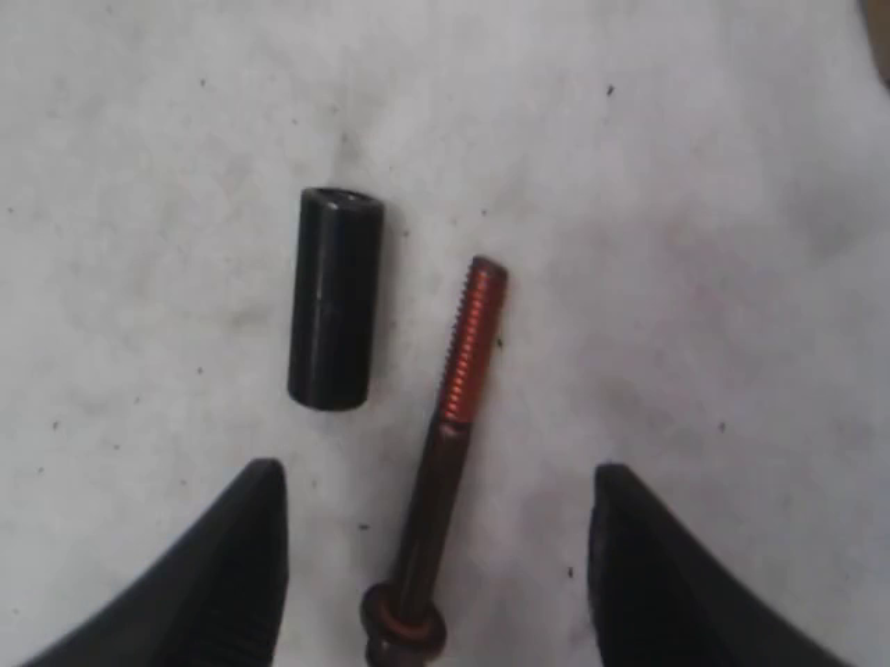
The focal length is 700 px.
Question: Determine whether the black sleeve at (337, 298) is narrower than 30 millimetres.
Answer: Yes.

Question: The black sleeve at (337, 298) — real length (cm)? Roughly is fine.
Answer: 4 centimetres.

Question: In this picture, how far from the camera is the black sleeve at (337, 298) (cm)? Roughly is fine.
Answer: 13 centimetres.

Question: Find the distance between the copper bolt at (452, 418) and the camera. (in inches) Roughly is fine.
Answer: 6 inches.

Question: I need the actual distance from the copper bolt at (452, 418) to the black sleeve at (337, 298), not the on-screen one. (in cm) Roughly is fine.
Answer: 4 centimetres.

